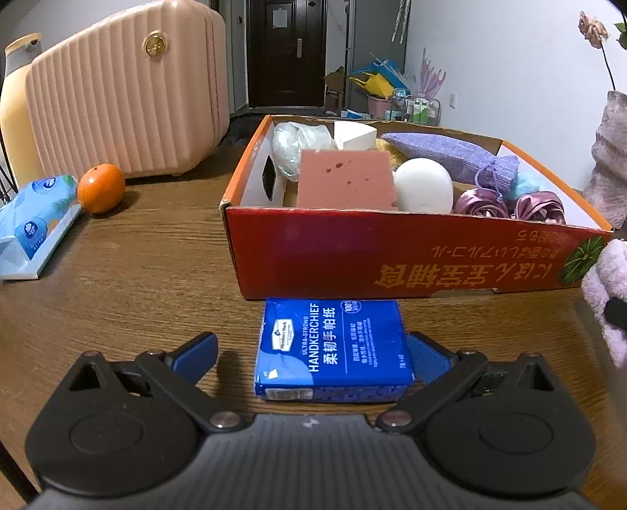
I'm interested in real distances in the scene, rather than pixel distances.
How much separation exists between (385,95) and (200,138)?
2219mm

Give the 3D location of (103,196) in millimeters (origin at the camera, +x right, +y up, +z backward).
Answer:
(-233, 73, -261)

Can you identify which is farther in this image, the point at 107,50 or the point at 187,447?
the point at 107,50

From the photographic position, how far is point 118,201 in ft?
0.94

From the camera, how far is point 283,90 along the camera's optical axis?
155.94 inches

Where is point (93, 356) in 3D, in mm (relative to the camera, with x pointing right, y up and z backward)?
(-76, -33, -77)

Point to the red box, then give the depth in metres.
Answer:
(392, 255), 0.165 metres

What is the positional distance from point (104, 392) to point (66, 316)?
0.580ft

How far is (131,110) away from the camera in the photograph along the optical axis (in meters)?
0.27

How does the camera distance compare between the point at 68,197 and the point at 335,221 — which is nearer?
the point at 335,221

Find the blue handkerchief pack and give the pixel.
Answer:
[332,349]

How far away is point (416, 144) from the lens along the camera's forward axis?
255 millimetres

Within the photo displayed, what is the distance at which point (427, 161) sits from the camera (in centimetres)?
23.6

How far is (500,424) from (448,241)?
12.5 cm

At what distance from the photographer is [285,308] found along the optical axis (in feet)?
0.50

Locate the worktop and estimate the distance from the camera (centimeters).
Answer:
[129,275], 20.6 centimeters

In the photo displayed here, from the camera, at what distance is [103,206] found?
0.27m

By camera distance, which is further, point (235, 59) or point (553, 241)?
point (235, 59)

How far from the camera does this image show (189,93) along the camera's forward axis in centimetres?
26.6

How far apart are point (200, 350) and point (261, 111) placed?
4581 mm
